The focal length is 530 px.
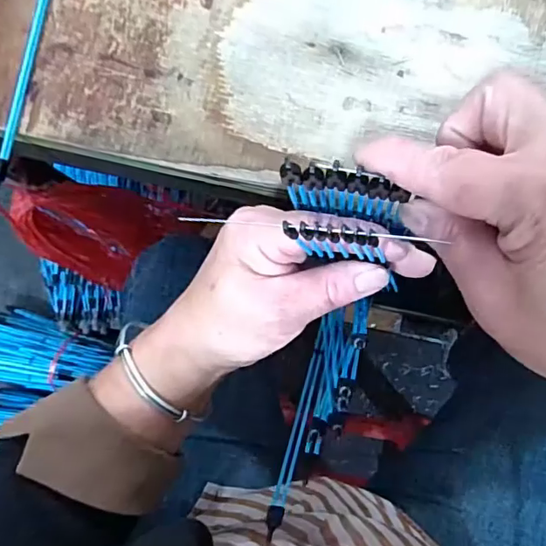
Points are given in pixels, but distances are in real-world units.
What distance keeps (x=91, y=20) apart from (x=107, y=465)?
0.808 feet

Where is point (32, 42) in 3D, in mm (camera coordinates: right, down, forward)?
(-129, -127, 334)

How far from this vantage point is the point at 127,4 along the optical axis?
33.4 cm

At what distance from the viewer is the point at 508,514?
1.240 ft

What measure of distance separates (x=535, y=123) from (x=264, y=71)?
7.55 inches

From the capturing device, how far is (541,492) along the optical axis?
380 mm

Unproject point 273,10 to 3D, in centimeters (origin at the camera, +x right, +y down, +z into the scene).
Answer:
(0.4, -15.1, 32.3)

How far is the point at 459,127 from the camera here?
0.179 meters

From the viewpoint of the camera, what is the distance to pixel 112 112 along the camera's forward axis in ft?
1.064

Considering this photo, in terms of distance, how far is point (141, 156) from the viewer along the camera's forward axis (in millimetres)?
318

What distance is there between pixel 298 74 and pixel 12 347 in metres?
0.936

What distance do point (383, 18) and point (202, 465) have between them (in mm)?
331

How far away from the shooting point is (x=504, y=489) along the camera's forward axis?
384mm

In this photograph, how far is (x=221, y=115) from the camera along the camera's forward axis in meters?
0.316

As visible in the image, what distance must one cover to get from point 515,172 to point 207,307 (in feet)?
0.485

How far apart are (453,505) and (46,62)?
0.413m

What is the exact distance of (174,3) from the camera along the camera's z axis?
0.331m

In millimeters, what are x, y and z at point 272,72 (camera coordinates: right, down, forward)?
(3, -114, 317)
